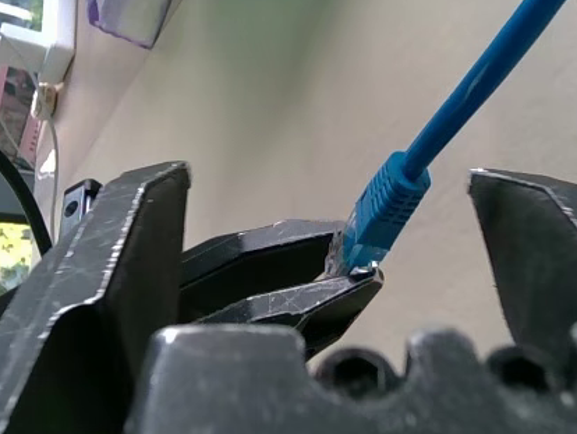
[INFO] viewer distance to the spot at x=353, y=46 (centimeters): 19.4
[INFO] farthest of the spot at x=138, y=148 and the spot at x=574, y=302: spot at x=138, y=148
[INFO] the spot at x=291, y=254 distance from lens (centimeters): 13.7
[INFO] the spot at x=197, y=306 depth (from camera) (centimeters): 13.8
[INFO] the spot at x=298, y=117–the spot at x=197, y=306 distance (centimeters): 10.6
[INFO] the spot at x=298, y=117 observed depth (centimeters): 22.0
[INFO] the spot at x=57, y=73 distance from viewpoint (centimeters): 60.1
